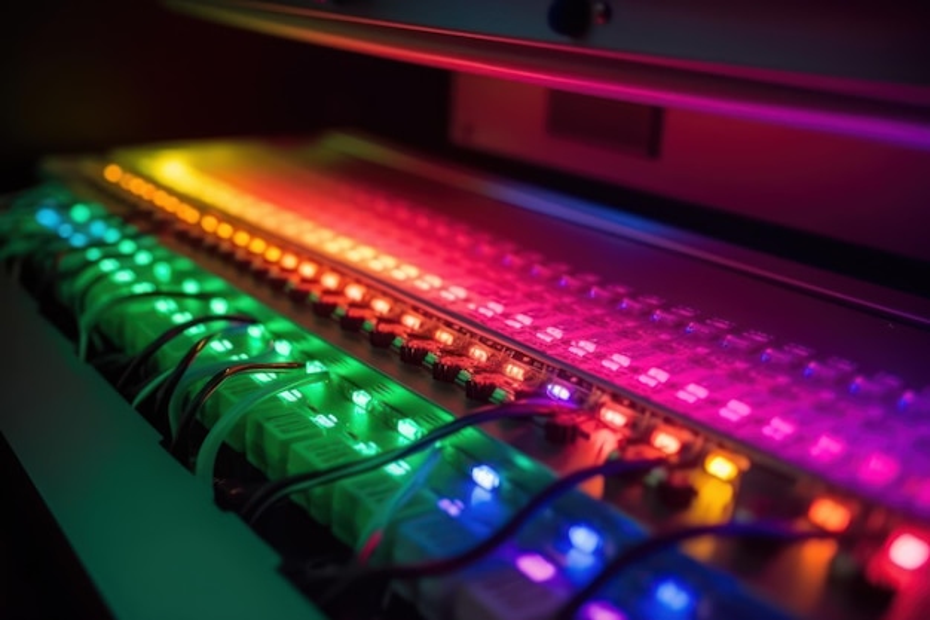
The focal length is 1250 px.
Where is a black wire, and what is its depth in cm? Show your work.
Pixel: (499, 534)
Edges: (327, 596), (663, 460)
Span in the image = √((663 - 327)² + (596 - 460)²) = 362 px
Real span ≈ 6.1 cm
Depth = focal length × real span / span in the image = 1250 × 6.1 / 362 = 21.1 cm
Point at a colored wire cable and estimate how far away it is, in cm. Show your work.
Pixel: (391, 457)
Edges: (242, 507), (563, 406)
Span in the image = √((563 - 242)² + (507 - 406)²) = 337 px
Real span ≈ 6.4 cm
Depth = focal length × real span / span in the image = 1250 × 6.4 / 337 = 23.7 cm
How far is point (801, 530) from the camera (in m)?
0.210
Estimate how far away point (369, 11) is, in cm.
31.2
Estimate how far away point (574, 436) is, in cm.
23.4
